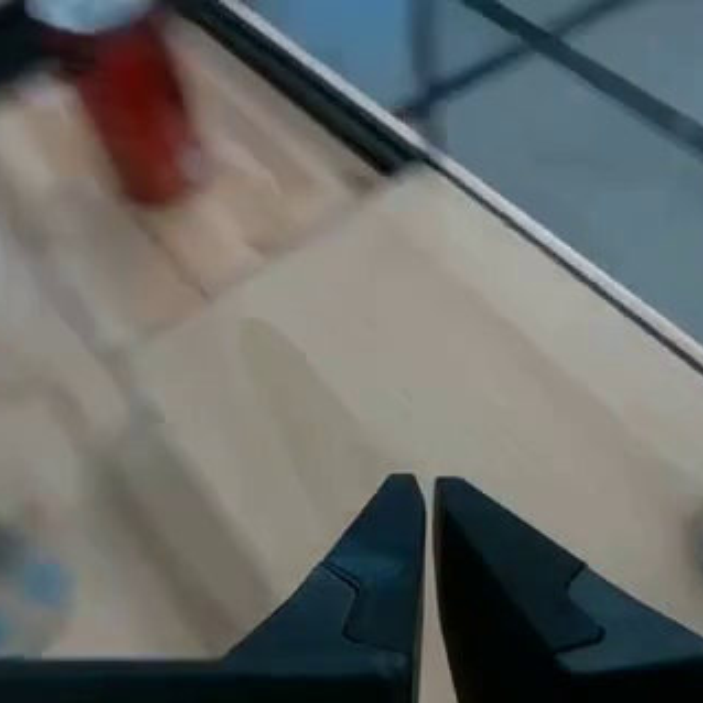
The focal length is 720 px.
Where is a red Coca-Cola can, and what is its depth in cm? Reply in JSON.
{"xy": [104, 34], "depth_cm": 36.2}
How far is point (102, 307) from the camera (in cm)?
42.0
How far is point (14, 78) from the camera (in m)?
0.561
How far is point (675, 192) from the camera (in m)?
1.512
